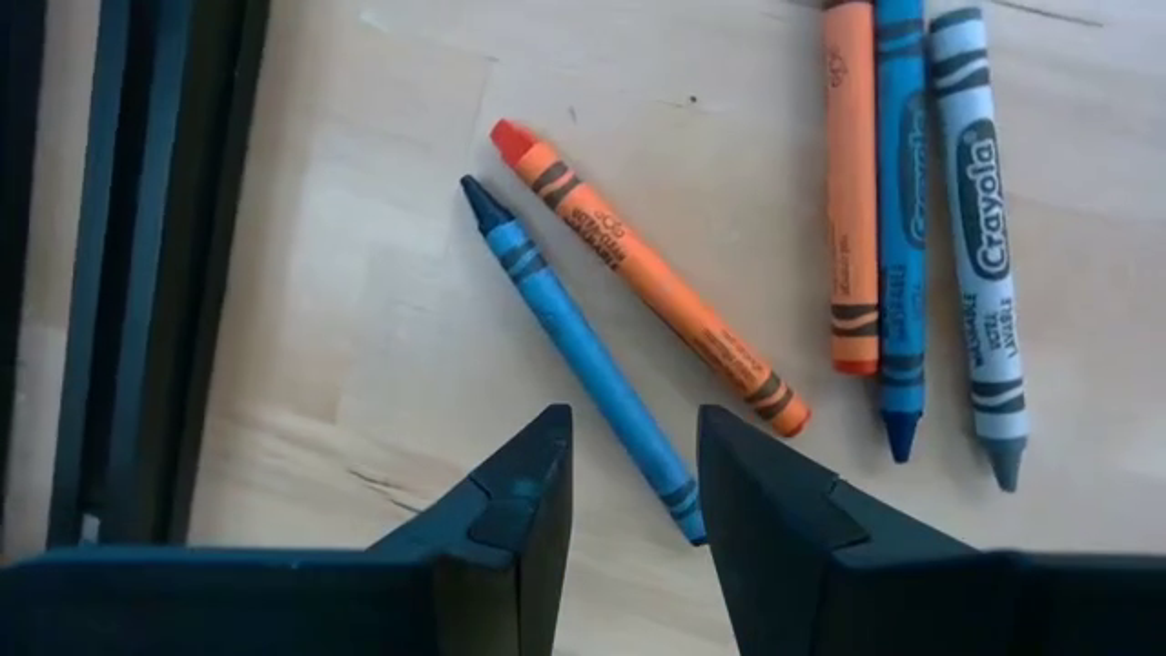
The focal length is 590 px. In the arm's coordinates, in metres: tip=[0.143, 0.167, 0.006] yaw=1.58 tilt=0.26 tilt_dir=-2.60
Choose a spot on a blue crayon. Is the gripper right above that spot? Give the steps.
Blue crayon: at (583, 358)
Spot straight below the gripper: (644, 417)
Error right in the picture ≈ -0.012 m
Error up in the picture ≈ 0.012 m
Picture right, in the arm's axes = (cos(yaw), sin(yaw)) = (cos(1.58), sin(1.58)) = (-0.009, 1.000)
Picture up, in the arm's axes = (-sin(yaw), cos(yaw)) = (-1.000, -0.009)
Move = error right × picture right + error up × picture up = -0.012 × (-0.009, 1.000) + 0.012 × (-1.000, -0.009) = (-0.012, -0.012) m
Goal = tip + move = (0.143, 0.167) + (-0.012, -0.012) = (0.131, 0.155) m
Length of the move = √((-0.012)² + (-0.012)²) = 0.017 m
Lined up (within 0.02 m)? 0.017 < 0.02, so yes
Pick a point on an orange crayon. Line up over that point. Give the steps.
Orange crayon: at (649, 279)
Spot straight below the gripper: (644, 417)
Error right in the picture ≈ 0.001 m
Error up in the picture ≈ 0.028 m
Picture right, in the arm's axes = (cos(yaw), sin(yaw)) = (cos(1.58), sin(1.58)) = (-0.009, 1.000)
Picture up, in the arm's axes = (-sin(yaw), cos(yaw)) = (-1.000, -0.009)
Move = error right × picture right + error up × picture up = 0.001 × (-0.009, 1.000) + 0.028 × (-1.000, -0.009) = (-0.028, 0.001) m
Goal = tip + move = (0.143, 0.167) + (-0.028, 0.001) = (0.115, 0.168) m
Length of the move = √((-0.028)² + 0.001²) = 0.028 m
Lined up before the move (within 0.02 m)? 0.028 ≥ 0.02, so no
